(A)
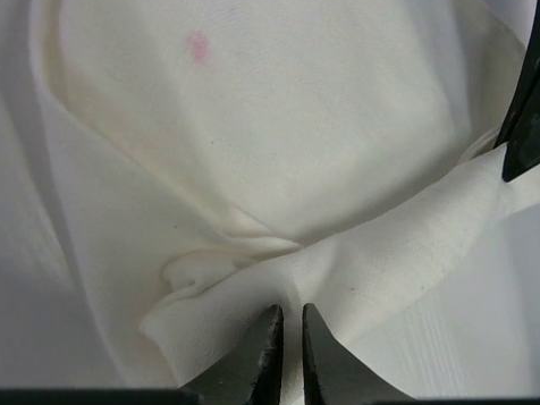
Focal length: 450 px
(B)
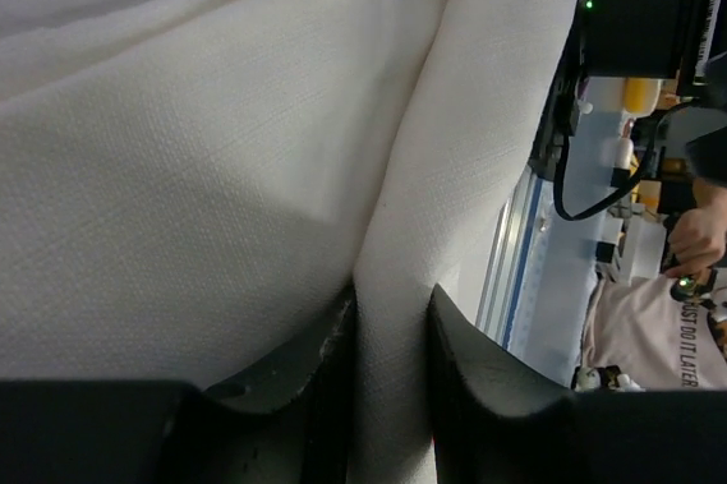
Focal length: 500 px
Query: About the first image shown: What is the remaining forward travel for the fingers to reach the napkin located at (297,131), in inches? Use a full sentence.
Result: Moving straight along its axis, the tool tip reaches the level of the napkin located at (297,131) after 2.5 inches.
